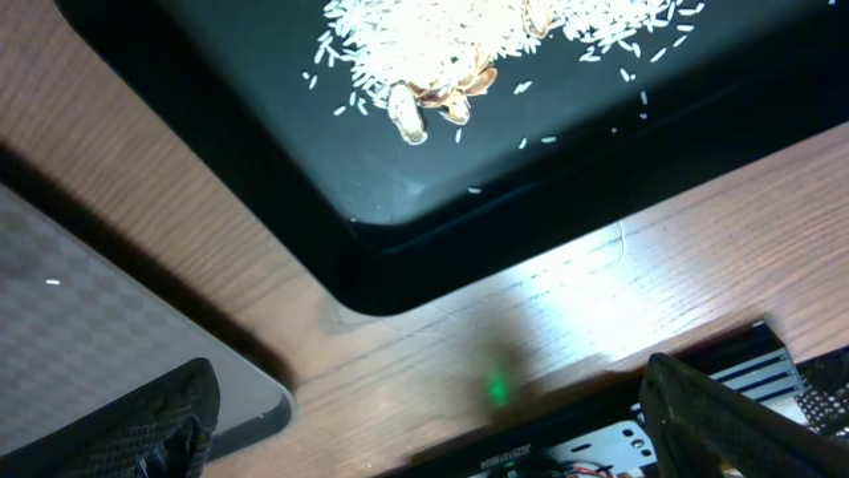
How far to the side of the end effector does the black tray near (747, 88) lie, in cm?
14.0 cm right
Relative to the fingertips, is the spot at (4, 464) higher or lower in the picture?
lower
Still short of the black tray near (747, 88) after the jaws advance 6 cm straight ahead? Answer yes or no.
yes
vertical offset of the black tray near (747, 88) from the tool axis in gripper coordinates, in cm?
5.3 cm up
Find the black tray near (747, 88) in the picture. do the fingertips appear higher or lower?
lower
